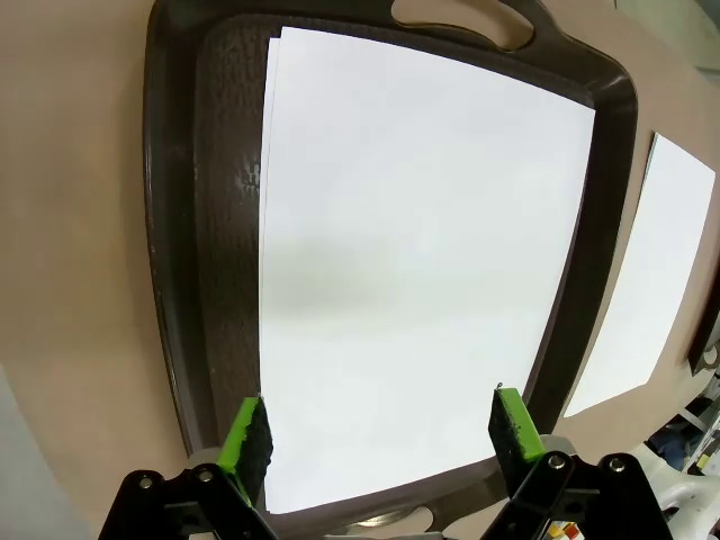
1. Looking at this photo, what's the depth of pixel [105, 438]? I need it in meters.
That's 0.188 m.
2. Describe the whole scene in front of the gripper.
A dark brown tray with handle cutouts sits on a tan surface, with white sheets of paper lying in it. More white paper lies on the surface to the right of the tray. Two black gripper fingers with green edges reach in from the bottom, and some clutter is visible at the lower right.
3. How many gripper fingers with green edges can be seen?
There are two.
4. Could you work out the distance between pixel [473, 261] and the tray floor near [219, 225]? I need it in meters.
My estimate is 0.147 m.
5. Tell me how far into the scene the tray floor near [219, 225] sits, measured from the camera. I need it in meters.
0.173 m or so.
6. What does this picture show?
It shows a gripper over a dark brown tray holding white paper, with more white paper on the tan surface beside it.
